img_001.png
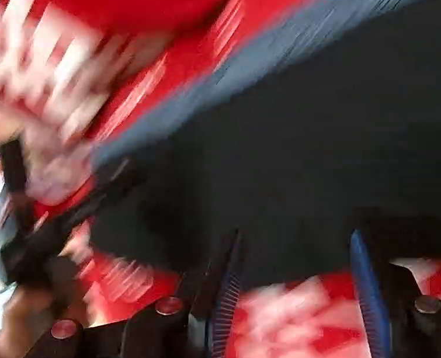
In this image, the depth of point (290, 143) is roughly 8.8 inches.
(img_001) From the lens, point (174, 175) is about 14.1 inches away.
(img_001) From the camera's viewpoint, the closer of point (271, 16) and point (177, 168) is point (271, 16).
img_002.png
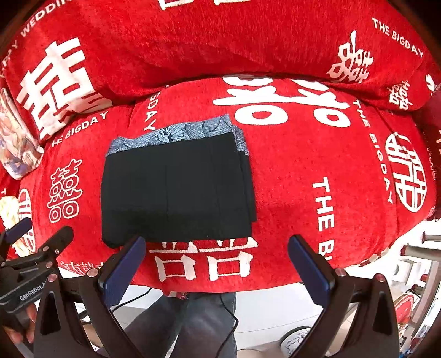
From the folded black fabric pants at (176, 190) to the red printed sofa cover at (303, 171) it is 9.7 inches.
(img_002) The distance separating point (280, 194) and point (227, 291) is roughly 9.2 inches.
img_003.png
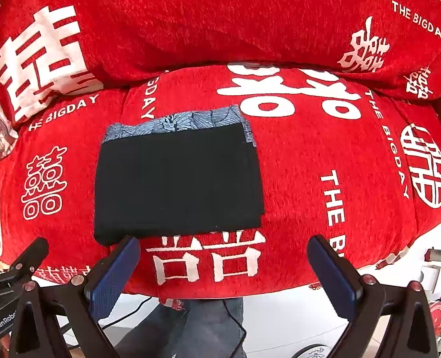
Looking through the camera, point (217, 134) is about 12.0 inches away.
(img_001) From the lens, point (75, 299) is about 12.2 inches away.
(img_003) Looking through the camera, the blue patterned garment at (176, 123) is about 12.6 inches away.
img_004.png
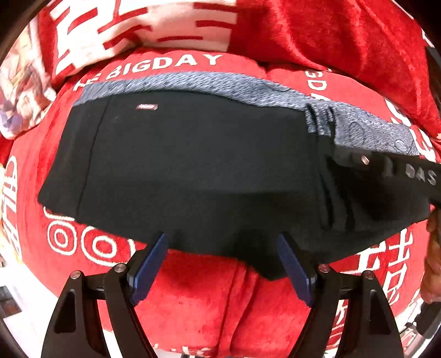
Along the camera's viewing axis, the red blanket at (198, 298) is 6.0 inches out.
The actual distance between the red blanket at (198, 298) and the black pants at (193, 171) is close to 5.3 inches.
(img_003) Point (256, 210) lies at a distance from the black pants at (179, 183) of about 4.6 inches.
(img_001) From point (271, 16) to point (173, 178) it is 7.2 inches.
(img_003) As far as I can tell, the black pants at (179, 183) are 11.5 inches from the camera.
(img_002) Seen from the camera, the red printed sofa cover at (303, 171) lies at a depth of 12.2 inches.
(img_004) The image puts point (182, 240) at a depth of 5.7 inches.
